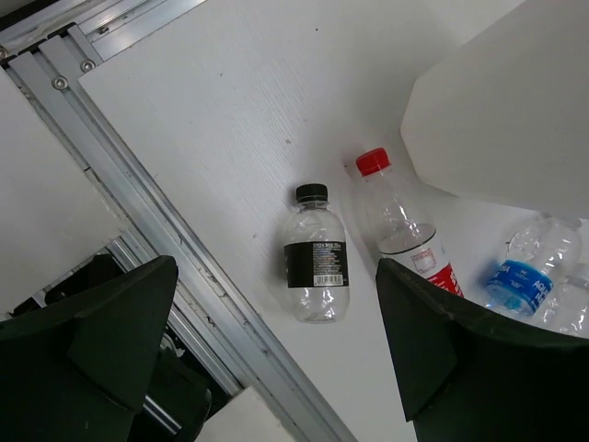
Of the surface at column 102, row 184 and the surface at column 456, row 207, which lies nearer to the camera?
surface at column 102, row 184
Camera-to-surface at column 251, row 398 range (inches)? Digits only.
15.2
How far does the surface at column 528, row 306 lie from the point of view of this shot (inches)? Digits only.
16.2
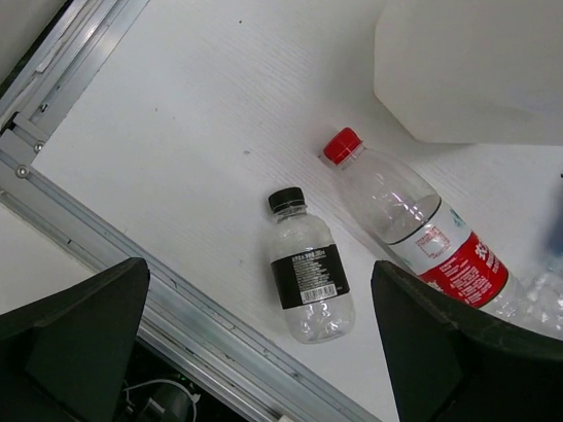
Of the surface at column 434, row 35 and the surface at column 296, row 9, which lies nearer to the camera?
surface at column 434, row 35
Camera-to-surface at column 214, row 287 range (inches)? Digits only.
15.3
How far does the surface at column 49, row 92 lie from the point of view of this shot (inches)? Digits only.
14.9
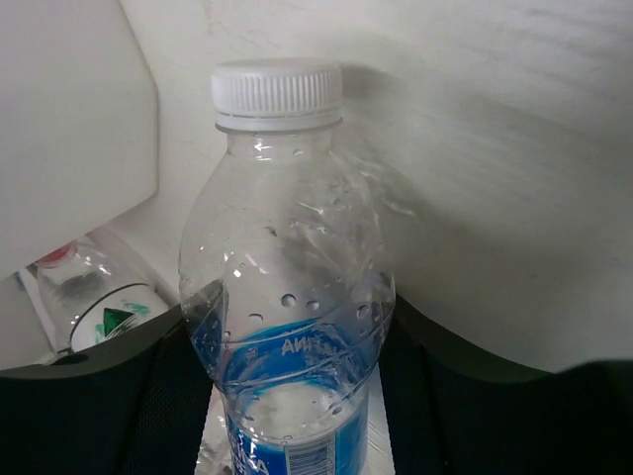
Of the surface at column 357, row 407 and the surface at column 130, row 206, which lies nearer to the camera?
surface at column 357, row 407
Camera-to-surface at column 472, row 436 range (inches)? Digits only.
2.3
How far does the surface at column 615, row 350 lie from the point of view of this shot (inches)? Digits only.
4.1
